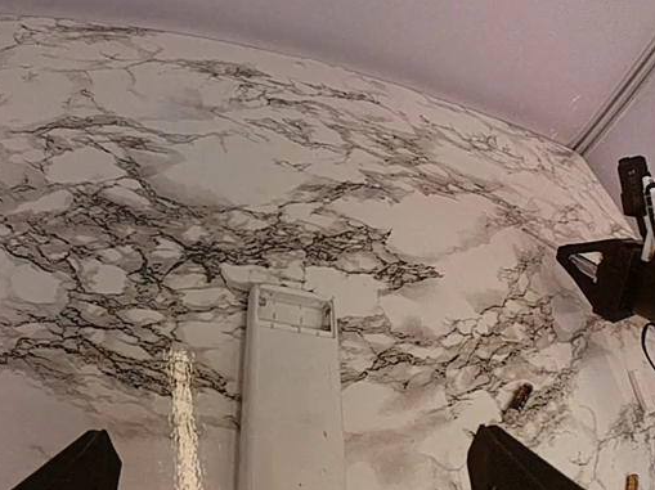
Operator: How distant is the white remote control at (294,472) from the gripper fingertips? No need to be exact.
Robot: 12 cm
